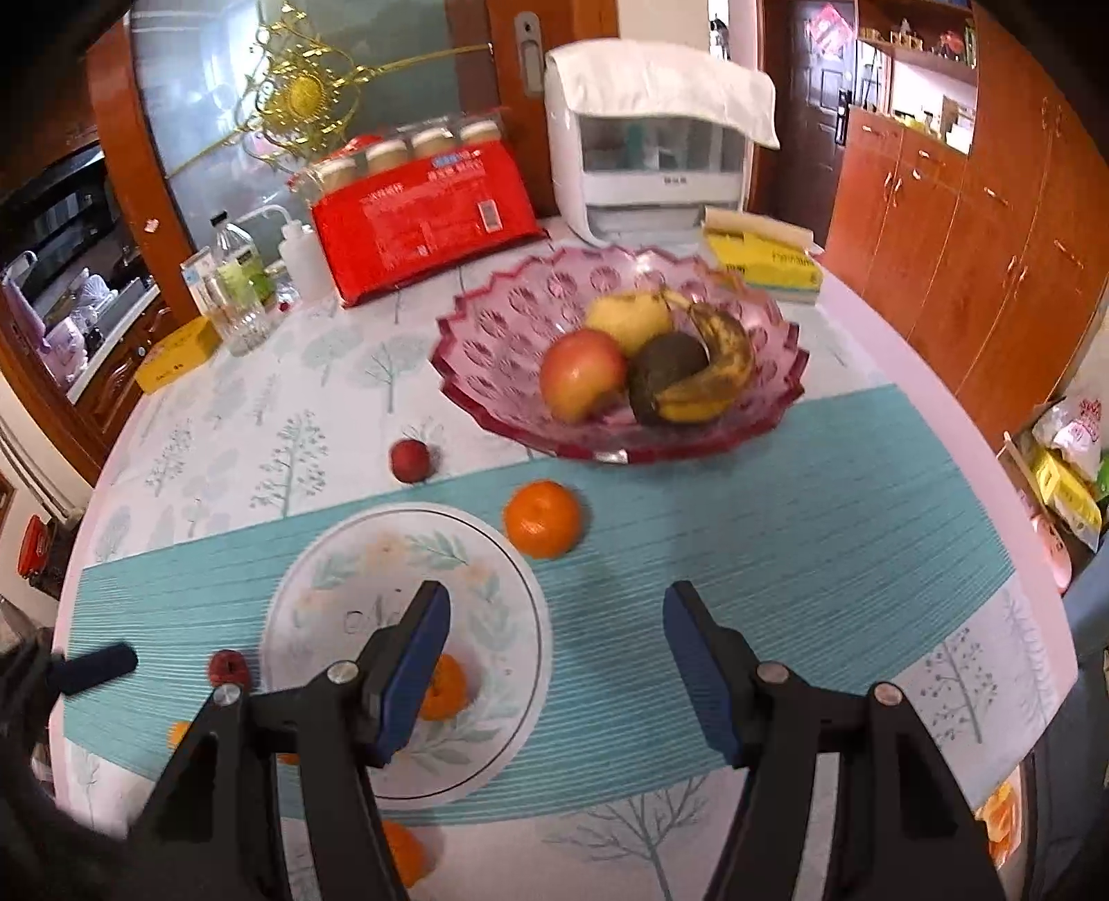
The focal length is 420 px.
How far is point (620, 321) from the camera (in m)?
0.313
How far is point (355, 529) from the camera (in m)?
0.283
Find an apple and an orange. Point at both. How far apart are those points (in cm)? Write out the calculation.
Apple: pixel (583, 370), depth ≈ 27.4 cm
Orange: pixel (545, 511), depth ≈ 24.0 cm
Difference across the image ≈ 9.4 cm
Depth difference = 27.4 - 24.0 = 3.4 cm
Straight-line distance = √(difference across the image² + depth difference²) = √(9.4² + 3.4²) = 10.0 cm
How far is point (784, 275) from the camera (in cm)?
39.0
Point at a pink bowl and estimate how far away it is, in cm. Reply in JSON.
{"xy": [498, 330], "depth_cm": 34.3}
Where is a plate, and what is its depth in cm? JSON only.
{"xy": [360, 574], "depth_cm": 26.1}
